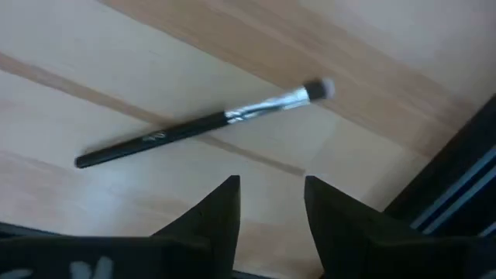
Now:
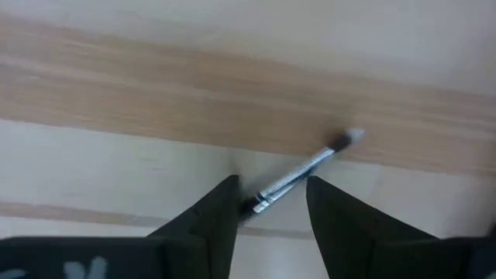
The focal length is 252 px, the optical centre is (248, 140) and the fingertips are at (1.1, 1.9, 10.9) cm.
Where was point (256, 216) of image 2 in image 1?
[227, 129]
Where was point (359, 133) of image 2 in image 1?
[333, 89]
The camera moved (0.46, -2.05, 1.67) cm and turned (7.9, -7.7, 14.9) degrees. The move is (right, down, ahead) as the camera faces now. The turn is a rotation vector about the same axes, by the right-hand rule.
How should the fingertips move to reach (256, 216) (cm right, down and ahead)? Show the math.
Match in image 1: (227, 129)
Lens distortion: small
Corrected for the turn = (227, 129) rotated by (-7.9, 7.7, -14.9) degrees = (263, 165)
Shift in y = 165 - 216 = -51 px
Pixels from centre = 165 - 140 = 25 px
Depth = (focal length * move down - pixels from centre * move ahead) / shift = (252 * (-2.05) - 25 * 1.67) / (-51) = (-516.6 - 41.75) / (-51) = -558.35 / (-51) = 10.9 cm
Right of the camera = (x - centre x) * depth / focal length = (256 - 248) * 10.9 / 252 = 0.3 cm
Down from the camera = (y - centre y) * depth / focal length = (216 - 140) * 10.9 / 252 = 3.3 cm
From the fingertips = (right, down, depth) - fingertips = (0.3, 3.3, 10.9) - (1.1, 1.9, 10.9) = (-0.8, 1.4, 0.0) cm
Is that point where the fingertips would close? maybe
